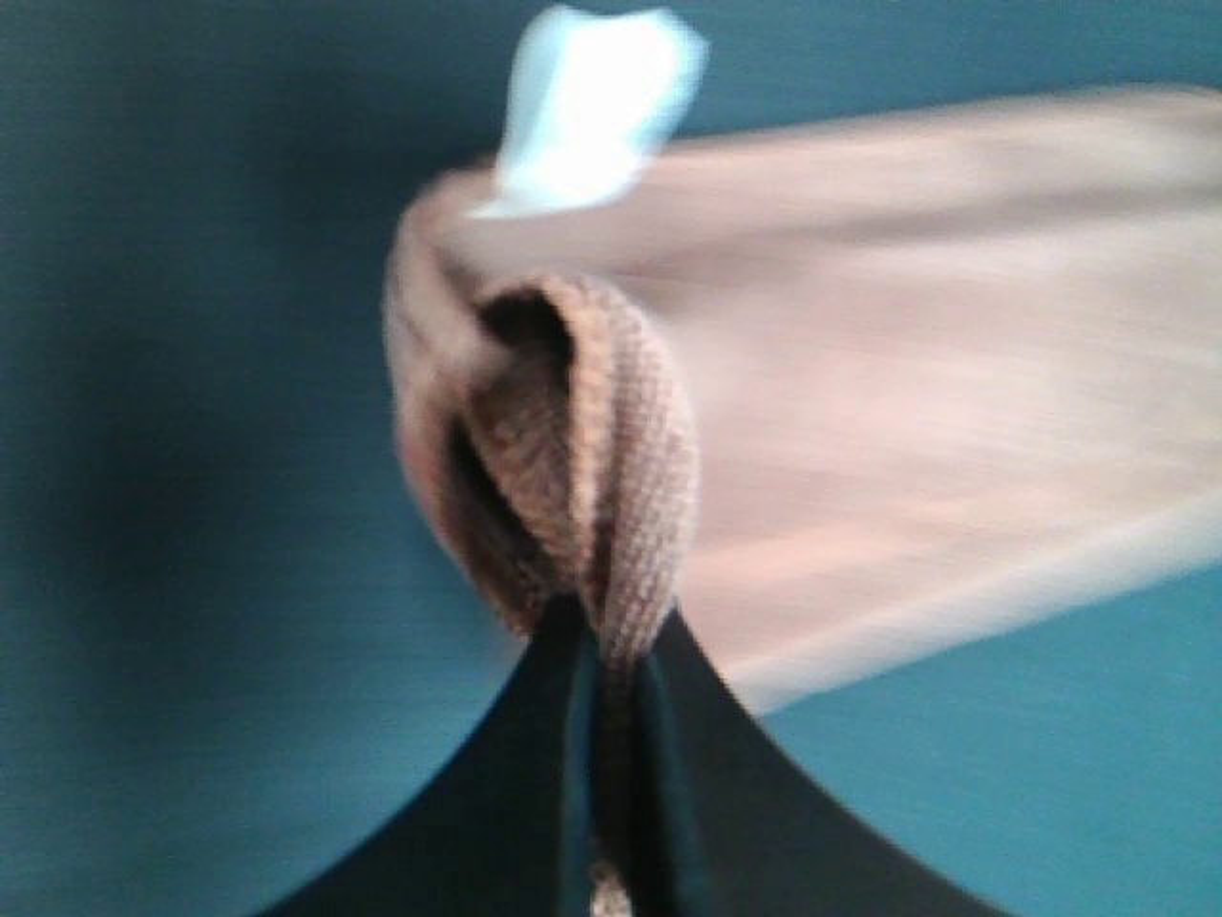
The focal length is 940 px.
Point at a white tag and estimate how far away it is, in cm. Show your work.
Position in the image: (579, 67)
Endpoints: (510, 96), (665, 139)
Size in the image = √((665 − 510)² + (139 − 96)²) = 161 px
Physical size ≈ 3.8 cm
Depth = focal length × physical size / size in the image = 940 × 3.8 / 161 = 22.2 cm
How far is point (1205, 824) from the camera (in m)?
0.37
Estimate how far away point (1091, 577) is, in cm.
30.8
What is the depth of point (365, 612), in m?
0.22
